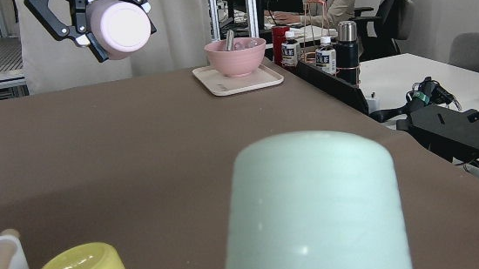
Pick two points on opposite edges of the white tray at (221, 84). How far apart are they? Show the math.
True size: about 26.1 cm
Opposite edges: (200, 81), (283, 78)
Size in pixels = sqrt((283 - 200)^2 + (81 - 78)^2) = 83 px
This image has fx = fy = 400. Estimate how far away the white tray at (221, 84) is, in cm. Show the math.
Distance = focal length * true size / size in pixels = 400 * 26.1 / 83 = 125.8 cm
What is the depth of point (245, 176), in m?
0.12
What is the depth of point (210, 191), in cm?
65.9
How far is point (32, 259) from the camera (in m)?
0.53
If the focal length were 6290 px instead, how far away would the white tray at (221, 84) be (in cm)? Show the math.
Distance = focal length * true size / size in pixels = 6290 * 26.1 / 83 = 1977.9 cm
